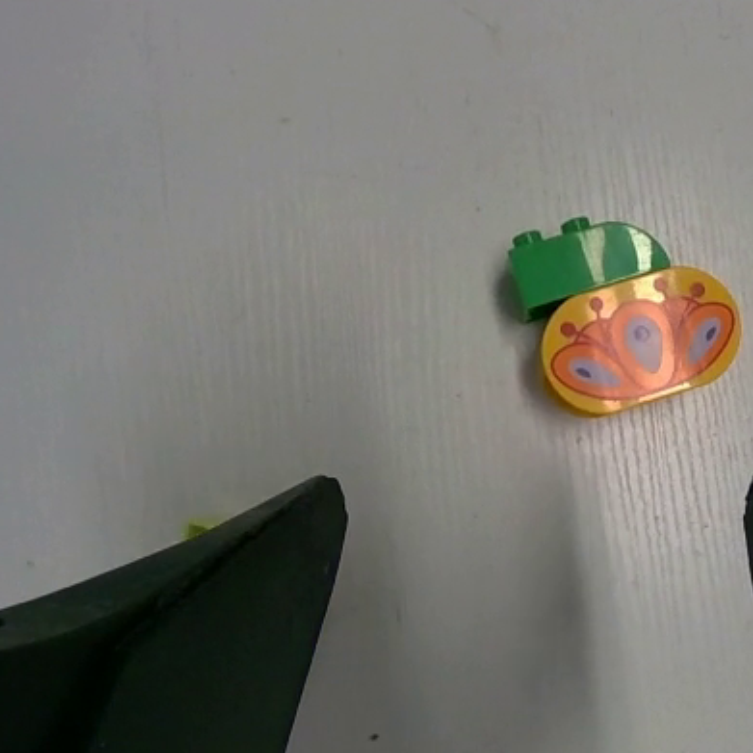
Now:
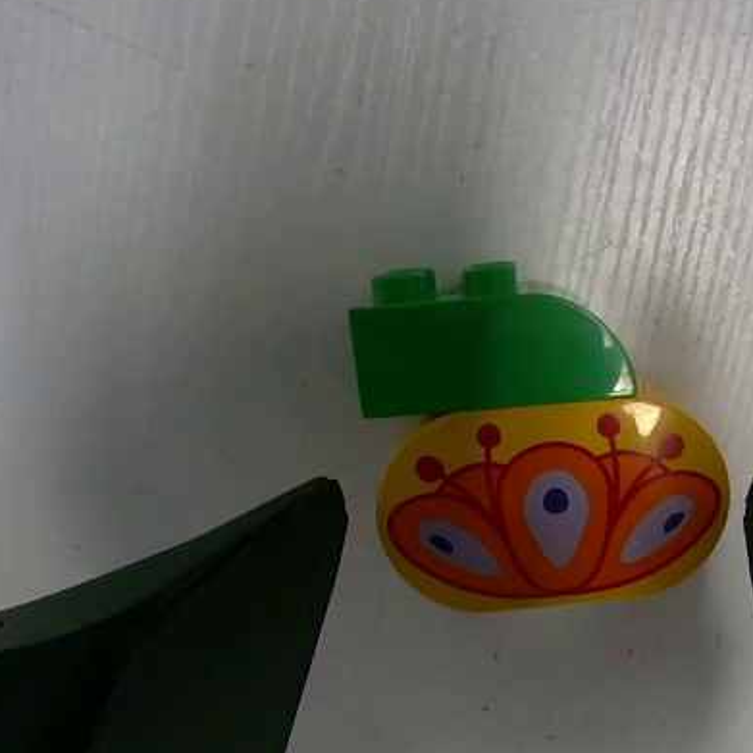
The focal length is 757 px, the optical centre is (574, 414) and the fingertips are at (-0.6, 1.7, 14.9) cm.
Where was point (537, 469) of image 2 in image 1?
[627, 317]
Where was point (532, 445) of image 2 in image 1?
[621, 304]
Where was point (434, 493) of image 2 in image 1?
[573, 343]
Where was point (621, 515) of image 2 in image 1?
[680, 335]
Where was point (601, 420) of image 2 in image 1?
[655, 282]
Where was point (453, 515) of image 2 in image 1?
[586, 354]
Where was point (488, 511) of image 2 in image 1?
[605, 347]
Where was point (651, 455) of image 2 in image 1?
[688, 296]
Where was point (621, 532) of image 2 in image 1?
[682, 345]
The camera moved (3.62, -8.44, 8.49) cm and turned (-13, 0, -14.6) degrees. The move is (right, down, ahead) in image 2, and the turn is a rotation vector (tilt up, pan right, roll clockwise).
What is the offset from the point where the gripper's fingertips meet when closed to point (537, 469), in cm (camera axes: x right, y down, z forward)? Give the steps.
Match in image 1: (627, 317)
Lens distortion: small
Without the rotation = (627, 317) rotated by (13, 0, 14.6) degrees = (677, 154)
Parallax in y = 154 - 469 = -315 px
Pixels from centre = 154 - 414 = -260 px
Depth = (focal length * move down - pixels from centre * move ahead) / parallax = (757 * (-8.44) - (-260) * 8.49) / (-315) = (-6389.08 - (-2207.4)) / (-315) = -4181.68 / (-315) = 13.3 cm
Right of the camera = (x - centre x) * depth / focal length = (537 - 574) * 13.3 / 757 = -0.7 cm
Down from the camera = (y - centre y) * depth / focal length = (469 - 414) * 13.3 / 757 = 1.0 cm
From the fingertips = (right, down, depth) - fingertips = (-0.7, 1.0, 13.3) - (-0.6, 1.7, 14.9) = (-0.1, -0.7, -1.6) cm
Would closing now pinch that exact spot? maybe
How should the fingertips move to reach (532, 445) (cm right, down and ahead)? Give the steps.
Match in image 1: (621, 304)
Lens distortion: small
Without the rotation = (621, 304) rotated by (13, 0, 14.6) degrees = (674, 138)
Parallax in y = 138 - 445 = -307 px
Pixels from centre = 138 - 414 = -276 px
Depth = (focal length * move down - pixels from centre * move ahead) / parallax = (757 * (-8.44) - (-276) * 8.49) / (-307) = (-6389.08 - (-2343.24)) / (-307) = -4045.84 / (-307) = 13.2 cm
Right of the camera = (x - centre x) * depth / focal length = (532 - 574) * 13.2 / 757 = -0.7 cm
Down from the camera = (y - centre y) * depth / focal length = (445 - 414) * 13.2 / 757 = 0.5 cm
From the fingertips = (right, down, depth) - fingertips = (-0.7, 0.5, 13.2) - (-0.6, 1.7, 14.9) = (-0.1, -1.2, -1.7) cm
Would closing now pinch that exact spot? no
